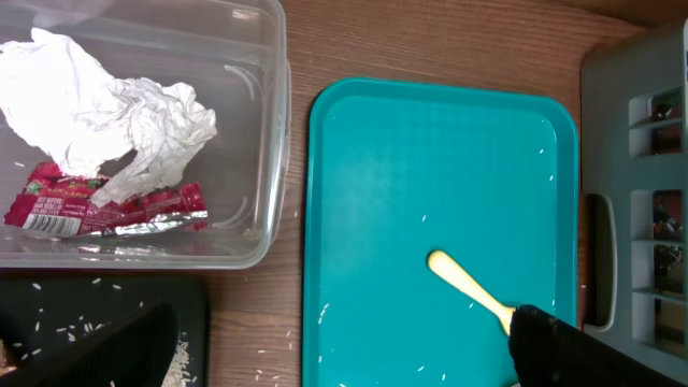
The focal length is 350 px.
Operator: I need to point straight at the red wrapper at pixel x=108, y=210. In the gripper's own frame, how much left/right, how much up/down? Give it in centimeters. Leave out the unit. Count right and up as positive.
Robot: -18.2, -5.5
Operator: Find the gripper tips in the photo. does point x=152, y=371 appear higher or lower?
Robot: lower
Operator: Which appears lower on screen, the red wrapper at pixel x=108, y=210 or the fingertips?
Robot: the fingertips
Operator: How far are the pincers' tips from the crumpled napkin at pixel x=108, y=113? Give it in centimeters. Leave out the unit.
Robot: 27.2
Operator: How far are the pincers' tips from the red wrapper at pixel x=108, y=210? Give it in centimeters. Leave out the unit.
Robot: 25.0
